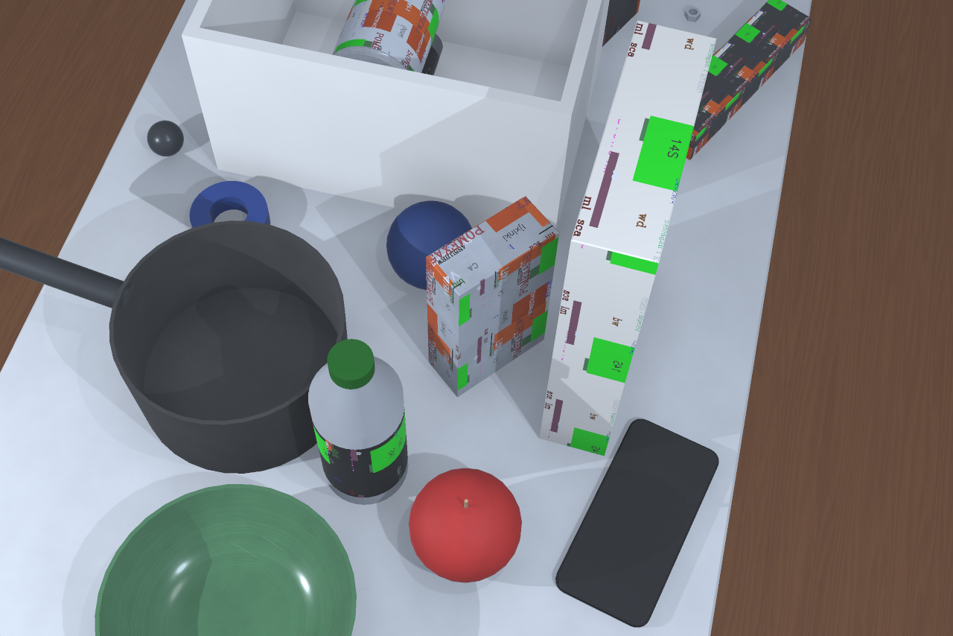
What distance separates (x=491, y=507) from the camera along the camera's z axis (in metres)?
0.85

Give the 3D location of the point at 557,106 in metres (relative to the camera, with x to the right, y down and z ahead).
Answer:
(0.059, -0.154, 0.905)

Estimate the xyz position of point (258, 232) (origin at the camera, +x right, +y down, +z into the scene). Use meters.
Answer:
(-0.167, -0.065, 0.946)

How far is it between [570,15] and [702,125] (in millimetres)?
150

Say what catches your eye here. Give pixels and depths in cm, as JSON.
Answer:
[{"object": "box", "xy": [622, 232], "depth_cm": 71.7}]

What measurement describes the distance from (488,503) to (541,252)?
17.9cm

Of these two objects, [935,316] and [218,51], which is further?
[935,316]

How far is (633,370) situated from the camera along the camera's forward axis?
0.99m

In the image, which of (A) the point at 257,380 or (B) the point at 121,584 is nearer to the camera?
(B) the point at 121,584

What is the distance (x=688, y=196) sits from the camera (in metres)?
1.07

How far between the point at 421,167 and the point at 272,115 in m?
0.13

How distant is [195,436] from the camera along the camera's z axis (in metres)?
0.88

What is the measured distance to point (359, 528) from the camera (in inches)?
36.26

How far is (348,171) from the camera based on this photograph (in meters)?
1.03

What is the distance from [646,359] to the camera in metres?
1.00

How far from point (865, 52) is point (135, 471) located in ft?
5.33

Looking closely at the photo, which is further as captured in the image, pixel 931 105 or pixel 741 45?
pixel 931 105

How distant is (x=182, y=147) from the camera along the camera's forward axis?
3.575 feet
